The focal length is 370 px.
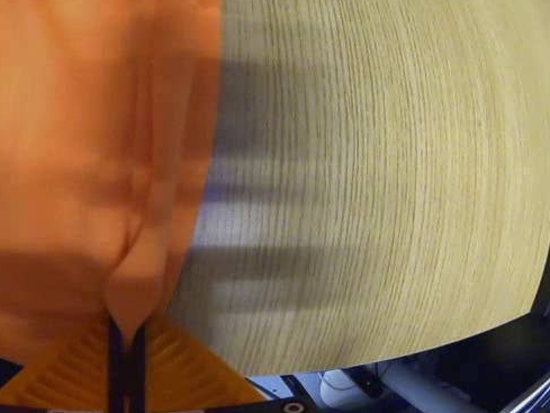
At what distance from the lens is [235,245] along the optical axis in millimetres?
163

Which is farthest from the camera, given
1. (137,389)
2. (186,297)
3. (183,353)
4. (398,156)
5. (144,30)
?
(398,156)

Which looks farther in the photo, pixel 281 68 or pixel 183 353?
pixel 281 68

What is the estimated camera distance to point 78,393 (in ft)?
0.26

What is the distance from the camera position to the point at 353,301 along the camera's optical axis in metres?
0.19

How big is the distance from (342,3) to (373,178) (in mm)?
105

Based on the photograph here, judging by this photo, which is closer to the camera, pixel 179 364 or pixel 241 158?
pixel 179 364

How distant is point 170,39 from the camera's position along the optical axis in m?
0.13

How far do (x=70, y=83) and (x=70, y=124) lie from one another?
0.02m

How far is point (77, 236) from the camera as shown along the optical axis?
12.8cm

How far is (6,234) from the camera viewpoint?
0.12 metres

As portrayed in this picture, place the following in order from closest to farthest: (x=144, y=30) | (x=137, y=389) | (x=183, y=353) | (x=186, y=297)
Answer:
(x=137, y=389) → (x=183, y=353) → (x=144, y=30) → (x=186, y=297)

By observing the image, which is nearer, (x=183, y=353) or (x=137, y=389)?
(x=137, y=389)

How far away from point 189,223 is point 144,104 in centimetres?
6.0

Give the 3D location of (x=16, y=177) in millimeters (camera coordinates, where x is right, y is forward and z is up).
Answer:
(-105, 120, 12)

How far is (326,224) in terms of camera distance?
17.7cm

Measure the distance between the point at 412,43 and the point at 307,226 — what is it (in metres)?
0.14

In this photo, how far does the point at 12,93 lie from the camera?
11.6 centimetres

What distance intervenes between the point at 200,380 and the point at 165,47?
0.14 m

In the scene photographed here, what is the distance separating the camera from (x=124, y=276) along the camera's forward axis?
0.13m

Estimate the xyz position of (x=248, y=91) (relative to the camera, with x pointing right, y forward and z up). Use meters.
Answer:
(-0.010, 0.157, 0.058)

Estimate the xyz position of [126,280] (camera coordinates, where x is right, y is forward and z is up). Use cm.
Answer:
(-5.6, 13.1, -3.4)
